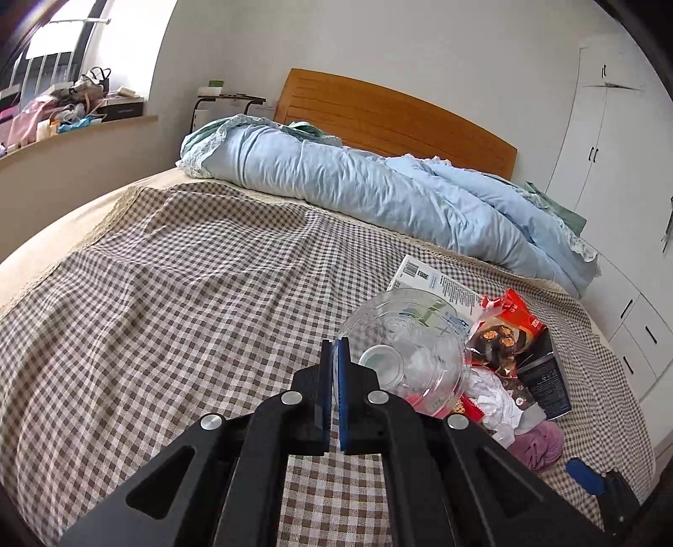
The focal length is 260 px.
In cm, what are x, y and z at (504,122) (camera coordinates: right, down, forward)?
(130.1, -121.6, 135.6)

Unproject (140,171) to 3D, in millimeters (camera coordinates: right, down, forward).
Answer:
(-1148, -668, 1120)

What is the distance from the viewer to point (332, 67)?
1.345m

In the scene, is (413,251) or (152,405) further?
(413,251)

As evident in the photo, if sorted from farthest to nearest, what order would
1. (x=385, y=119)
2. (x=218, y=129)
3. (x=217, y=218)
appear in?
1. (x=385, y=119)
2. (x=218, y=129)
3. (x=217, y=218)

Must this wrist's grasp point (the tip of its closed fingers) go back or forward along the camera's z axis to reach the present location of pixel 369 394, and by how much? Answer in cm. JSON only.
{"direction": "back", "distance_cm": 4.9}

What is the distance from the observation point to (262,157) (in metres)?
0.628

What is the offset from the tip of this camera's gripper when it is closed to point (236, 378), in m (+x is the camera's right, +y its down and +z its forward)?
(-0.088, 0.053, 0.084)

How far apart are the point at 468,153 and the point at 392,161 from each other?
3.011ft

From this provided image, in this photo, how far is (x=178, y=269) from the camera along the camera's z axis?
30.7 cm

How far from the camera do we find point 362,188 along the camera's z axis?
625 mm

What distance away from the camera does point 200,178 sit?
0.655 m

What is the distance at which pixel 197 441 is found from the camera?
0.181 ft

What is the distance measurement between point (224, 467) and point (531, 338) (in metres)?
0.351

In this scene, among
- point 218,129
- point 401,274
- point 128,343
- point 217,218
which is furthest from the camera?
point 218,129

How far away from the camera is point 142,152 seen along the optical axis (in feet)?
3.513

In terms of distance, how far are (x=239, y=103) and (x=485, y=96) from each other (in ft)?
5.682

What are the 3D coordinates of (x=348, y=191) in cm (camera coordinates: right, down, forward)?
(3.8, -23.3, 63.1)

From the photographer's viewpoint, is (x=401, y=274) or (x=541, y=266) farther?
(x=541, y=266)

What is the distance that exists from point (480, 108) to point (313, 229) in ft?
5.974

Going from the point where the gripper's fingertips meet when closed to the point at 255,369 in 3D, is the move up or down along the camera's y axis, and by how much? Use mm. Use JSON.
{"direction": "down", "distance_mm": 47}

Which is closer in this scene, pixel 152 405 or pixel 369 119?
pixel 152 405

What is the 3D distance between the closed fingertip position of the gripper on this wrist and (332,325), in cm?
17.2

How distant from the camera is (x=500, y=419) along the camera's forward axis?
21.4 centimetres

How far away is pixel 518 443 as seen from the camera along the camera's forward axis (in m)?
0.181

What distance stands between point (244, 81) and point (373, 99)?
3.163 feet

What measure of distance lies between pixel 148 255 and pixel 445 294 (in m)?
0.433
